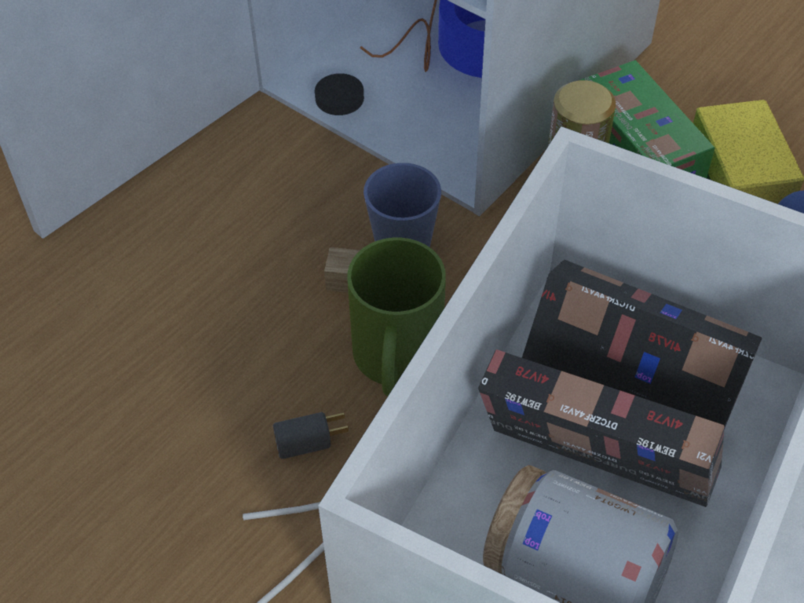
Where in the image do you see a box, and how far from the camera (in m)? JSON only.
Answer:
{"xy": [639, 343], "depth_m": 0.939}

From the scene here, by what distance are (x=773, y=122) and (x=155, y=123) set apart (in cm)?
58.8

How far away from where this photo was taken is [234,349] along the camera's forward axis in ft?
3.385

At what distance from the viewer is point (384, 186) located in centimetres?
106.2

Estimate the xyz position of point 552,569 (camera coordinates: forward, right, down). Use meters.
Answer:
(0.800, 0.101, 0.180)

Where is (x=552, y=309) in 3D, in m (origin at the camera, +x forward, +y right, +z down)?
(0.961, 0.121, 0.007)

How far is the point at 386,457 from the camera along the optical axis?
2.650 feet

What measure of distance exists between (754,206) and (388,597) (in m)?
0.397

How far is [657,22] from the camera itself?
1286mm

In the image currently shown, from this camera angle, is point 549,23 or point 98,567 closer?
point 98,567

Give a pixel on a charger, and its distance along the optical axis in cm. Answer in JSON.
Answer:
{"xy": [305, 434], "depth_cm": 94.4}

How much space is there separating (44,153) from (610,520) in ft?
1.918

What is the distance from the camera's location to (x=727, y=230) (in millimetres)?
928

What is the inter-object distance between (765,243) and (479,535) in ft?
1.032

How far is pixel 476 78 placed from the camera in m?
1.225

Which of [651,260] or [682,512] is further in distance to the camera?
[651,260]

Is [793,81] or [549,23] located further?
[793,81]

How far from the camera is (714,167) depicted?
1.123 metres

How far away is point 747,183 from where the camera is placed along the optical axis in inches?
42.85
